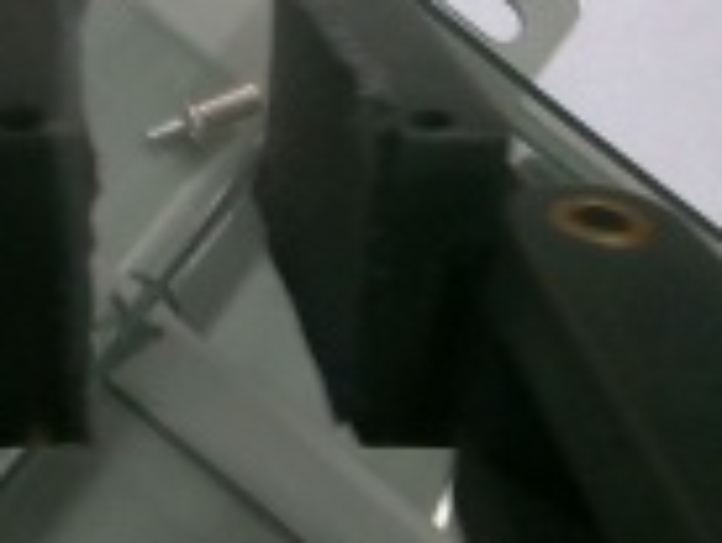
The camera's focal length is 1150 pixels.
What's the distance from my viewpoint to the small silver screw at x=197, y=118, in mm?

166 millimeters

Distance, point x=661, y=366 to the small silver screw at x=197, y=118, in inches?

4.1 inches

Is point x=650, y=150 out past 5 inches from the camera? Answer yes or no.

Yes

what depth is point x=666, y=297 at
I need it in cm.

8.0 centimeters

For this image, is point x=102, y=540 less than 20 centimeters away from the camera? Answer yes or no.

Yes

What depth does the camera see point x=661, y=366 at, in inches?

2.9 inches

